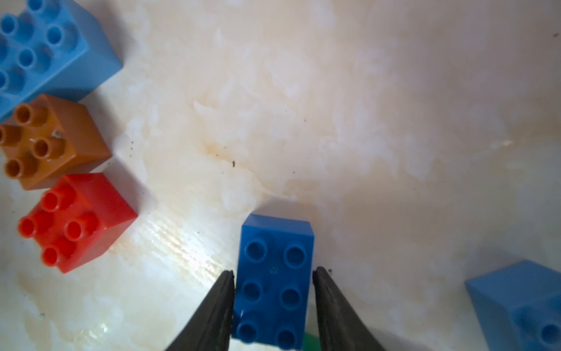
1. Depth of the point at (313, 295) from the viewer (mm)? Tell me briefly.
Close to 105 millimeters.
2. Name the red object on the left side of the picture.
A toy building brick
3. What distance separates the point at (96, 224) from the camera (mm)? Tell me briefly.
That's 94 millimeters.
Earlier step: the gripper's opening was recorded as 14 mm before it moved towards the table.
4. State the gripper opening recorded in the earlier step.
The recorded gripper opening was 14 mm.
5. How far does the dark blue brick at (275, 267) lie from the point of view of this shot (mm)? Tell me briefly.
I'd say 86 millimeters.
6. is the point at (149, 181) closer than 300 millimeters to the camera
yep
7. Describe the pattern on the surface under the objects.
Mottled, with cream and tan patches
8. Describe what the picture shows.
A dark gripper is positioned around a blue toy brick on a pale, mottled surface, with more colourful bricks near the edges.
